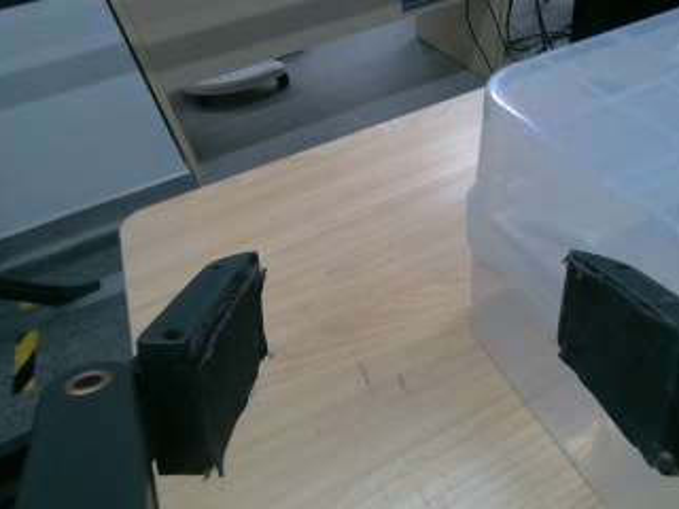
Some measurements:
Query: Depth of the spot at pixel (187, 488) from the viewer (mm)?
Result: The depth is 283 millimetres.
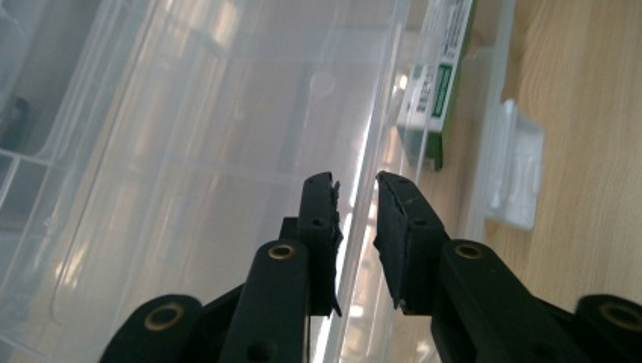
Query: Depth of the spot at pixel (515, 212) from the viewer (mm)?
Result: The depth is 205 millimetres.
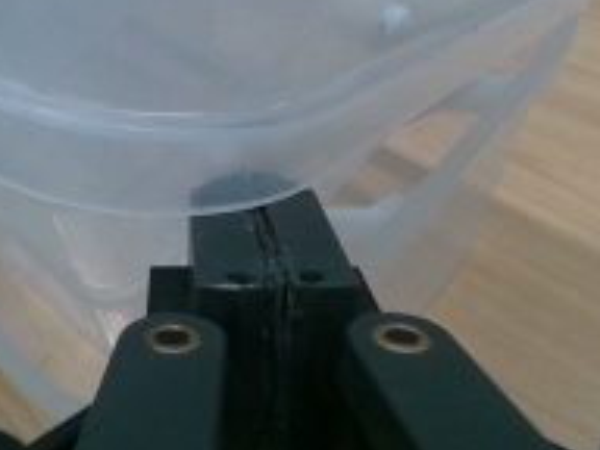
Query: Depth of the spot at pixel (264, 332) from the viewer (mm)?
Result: The depth is 84 millimetres.
